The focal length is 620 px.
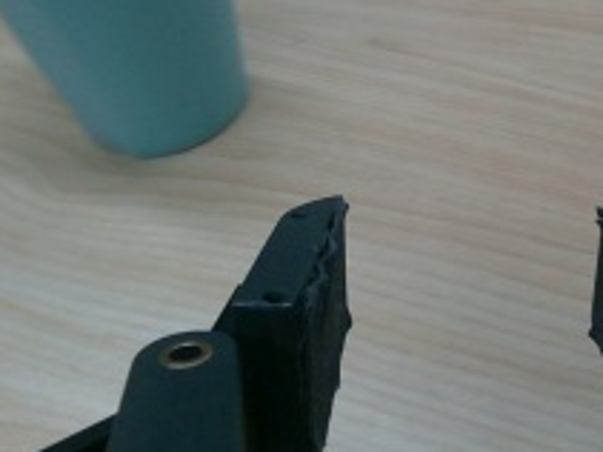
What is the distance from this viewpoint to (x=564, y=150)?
228 millimetres

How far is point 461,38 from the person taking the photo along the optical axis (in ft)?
0.950

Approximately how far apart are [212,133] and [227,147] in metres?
0.010

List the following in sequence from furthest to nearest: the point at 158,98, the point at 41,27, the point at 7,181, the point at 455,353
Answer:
the point at 7,181 > the point at 158,98 > the point at 41,27 > the point at 455,353

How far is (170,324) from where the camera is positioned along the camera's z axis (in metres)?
0.210

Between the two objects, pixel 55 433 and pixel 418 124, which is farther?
pixel 418 124

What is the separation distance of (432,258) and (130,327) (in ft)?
0.328

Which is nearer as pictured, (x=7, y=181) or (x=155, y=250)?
(x=155, y=250)

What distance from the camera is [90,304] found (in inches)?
8.78

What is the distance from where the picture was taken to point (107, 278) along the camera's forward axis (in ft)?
0.750

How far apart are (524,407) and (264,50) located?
215 millimetres

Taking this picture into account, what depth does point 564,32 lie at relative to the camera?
27.9 cm

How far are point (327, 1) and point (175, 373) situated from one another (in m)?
0.298

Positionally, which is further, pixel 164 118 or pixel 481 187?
pixel 164 118

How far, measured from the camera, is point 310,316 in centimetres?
7.6

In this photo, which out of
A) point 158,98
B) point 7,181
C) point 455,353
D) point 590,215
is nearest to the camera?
point 455,353

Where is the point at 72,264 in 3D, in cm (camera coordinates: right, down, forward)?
(-7.8, 1.3, 23.7)

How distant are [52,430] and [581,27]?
0.883 ft

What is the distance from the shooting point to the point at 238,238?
0.754 ft

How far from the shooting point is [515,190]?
219 mm

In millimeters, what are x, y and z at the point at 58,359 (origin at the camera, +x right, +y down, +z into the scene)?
(-73, 41, 210)

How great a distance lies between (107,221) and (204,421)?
0.651 ft

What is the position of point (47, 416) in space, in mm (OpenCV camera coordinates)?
(-72, 55, 198)
